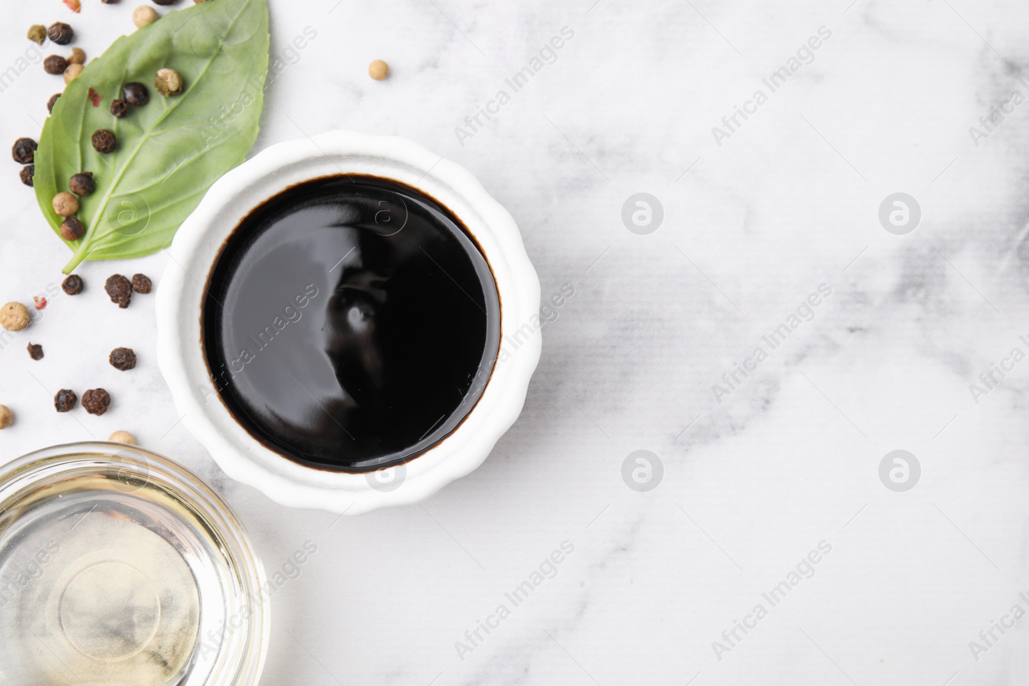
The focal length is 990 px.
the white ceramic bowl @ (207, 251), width 0.084 meters
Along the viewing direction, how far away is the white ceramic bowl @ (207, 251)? 0.221 meters
